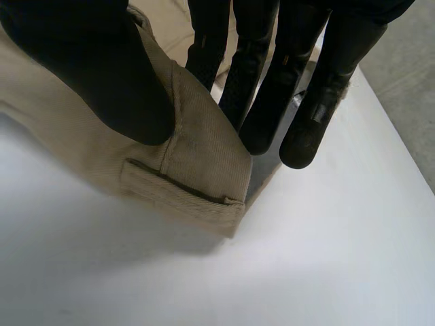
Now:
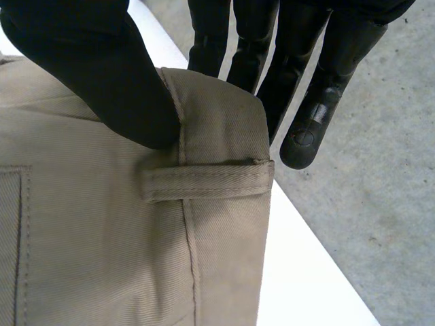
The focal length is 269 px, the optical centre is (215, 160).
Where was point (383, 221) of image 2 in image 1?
out of view
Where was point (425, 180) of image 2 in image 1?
out of view
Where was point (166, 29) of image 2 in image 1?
out of view
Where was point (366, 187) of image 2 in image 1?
out of view
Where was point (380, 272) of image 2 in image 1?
out of view
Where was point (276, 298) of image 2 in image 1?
[398, 307]
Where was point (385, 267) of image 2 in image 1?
out of view
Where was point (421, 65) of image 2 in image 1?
out of view
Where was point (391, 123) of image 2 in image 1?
out of view
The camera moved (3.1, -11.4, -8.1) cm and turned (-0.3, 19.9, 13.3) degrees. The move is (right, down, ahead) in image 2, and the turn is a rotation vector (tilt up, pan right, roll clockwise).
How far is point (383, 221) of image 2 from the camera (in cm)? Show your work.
In image 1: out of view, so can't triangulate
Depth ≈ 58.8 cm
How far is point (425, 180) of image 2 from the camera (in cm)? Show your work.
In image 1: out of view, so can't triangulate
Depth ≈ 54.1 cm
